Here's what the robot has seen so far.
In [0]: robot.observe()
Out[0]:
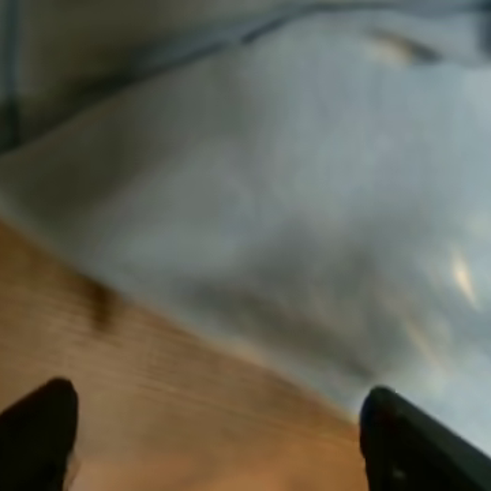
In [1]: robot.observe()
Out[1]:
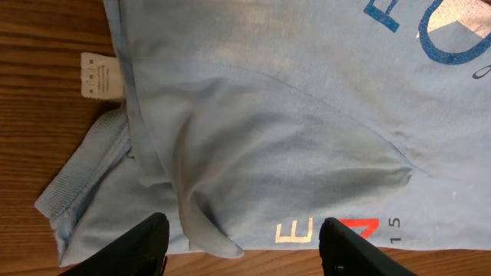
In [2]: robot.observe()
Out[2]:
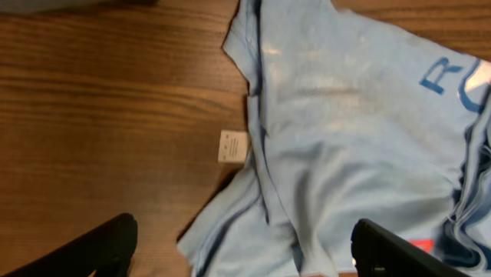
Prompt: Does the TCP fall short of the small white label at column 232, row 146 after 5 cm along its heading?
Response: yes

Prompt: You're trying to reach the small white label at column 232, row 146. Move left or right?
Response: Left, I think.

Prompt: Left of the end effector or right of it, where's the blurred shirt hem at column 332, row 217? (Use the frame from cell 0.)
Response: Confirmed: right.

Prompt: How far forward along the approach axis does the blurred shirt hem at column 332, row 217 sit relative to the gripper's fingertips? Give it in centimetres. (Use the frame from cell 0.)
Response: About 1.9 cm along the axis.

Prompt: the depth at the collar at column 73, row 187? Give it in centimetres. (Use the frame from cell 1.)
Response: Depth: 16.6 cm.

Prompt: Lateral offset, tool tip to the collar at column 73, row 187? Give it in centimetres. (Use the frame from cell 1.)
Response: I'd say 11.6 cm to the left.

